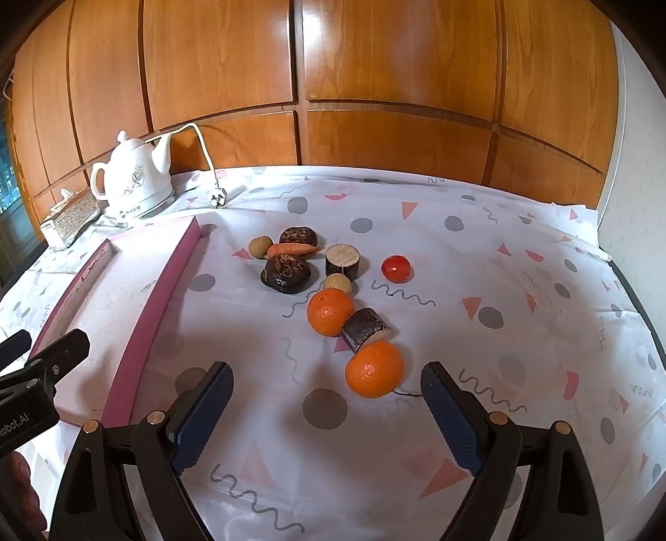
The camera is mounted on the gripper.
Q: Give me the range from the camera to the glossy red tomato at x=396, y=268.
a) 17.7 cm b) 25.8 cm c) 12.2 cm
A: b)
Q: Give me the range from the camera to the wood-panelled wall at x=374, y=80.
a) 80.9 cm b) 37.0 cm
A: b)
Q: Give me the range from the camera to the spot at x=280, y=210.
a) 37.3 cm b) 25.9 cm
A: a)
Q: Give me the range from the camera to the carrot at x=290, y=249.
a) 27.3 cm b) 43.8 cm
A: a)
